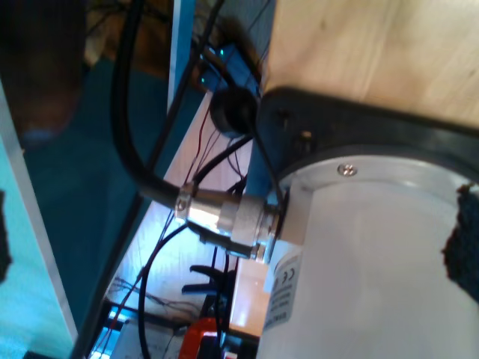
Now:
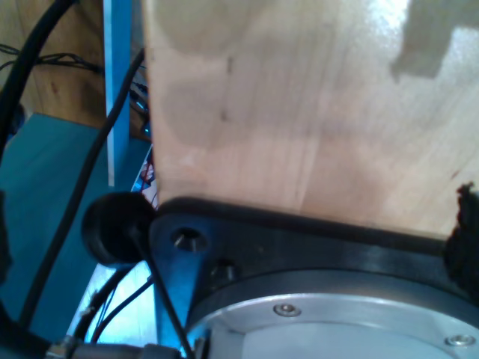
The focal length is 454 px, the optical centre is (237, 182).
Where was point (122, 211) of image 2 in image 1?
[237, 98]
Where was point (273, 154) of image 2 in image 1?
[351, 54]
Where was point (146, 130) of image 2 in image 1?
[202, 80]
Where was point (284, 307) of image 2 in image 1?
[345, 167]
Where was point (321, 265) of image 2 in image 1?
[374, 140]
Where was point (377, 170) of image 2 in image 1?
[421, 68]
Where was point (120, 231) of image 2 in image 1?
[236, 111]
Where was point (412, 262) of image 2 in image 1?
[438, 138]
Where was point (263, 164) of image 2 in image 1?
[343, 61]
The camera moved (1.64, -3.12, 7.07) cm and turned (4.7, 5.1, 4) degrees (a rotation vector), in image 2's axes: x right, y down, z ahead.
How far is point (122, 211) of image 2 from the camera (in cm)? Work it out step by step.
Same point in image 1: (237, 98)
Lens distortion: small
Without the rotation = (237, 98) rotated by (-4.7, -5.1, -4) degrees = (192, 137)
Shift in y = 137 - 211 = -74 px
Pixels from centre = 137 - 182 = -45 px
Depth = (focal length · move down - pixels from centre · move ahead) / shift = (454 · (-3.12) - (-45) · 7.07) / (-74) = (-1416.48 - (-318.15)) / (-74) = -1098.33 / (-74) = 14.8 cm
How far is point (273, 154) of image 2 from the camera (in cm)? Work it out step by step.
Same point in image 1: (351, 54)
Lens distortion: small
Without the rotation = (351, 54) rotated by (-4.7, -5.1, -4) degrees = (300, 89)
Shift in y = 89 - 154 = -65 px
Pixels from centre = 89 - 182 = -93 px
Depth = (focal length · move down - pixels from centre · move ahead) / shift = (454 · (-3.12) - (-93) · 7.07) / (-65) = (-1416.48 - (-657.51)) / (-65) = -758.97 / (-65) = 11.7 cm
